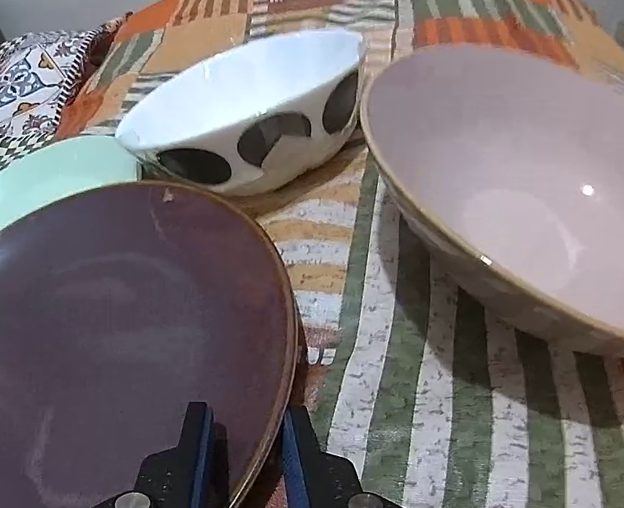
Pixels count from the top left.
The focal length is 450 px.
How far does the camera sit from the wide pinkish bowl seen at column 553, row 198?
=> Approx. 0.191 meters
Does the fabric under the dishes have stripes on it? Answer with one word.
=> Yes
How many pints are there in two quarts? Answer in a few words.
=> Four pints
Are the camera and pixel column 384, row 85 more than 0.3 meters apart?
=> No
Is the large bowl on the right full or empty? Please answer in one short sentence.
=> The large bowl on the right is empty.
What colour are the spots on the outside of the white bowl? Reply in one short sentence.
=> The spots on the white bowl are black.
Which of these is closer to the viewer: pixel column 188, row 373 or pixel column 176, row 294?
=> Pixel column 188, row 373
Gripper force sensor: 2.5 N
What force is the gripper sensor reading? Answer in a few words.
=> 2.5 N
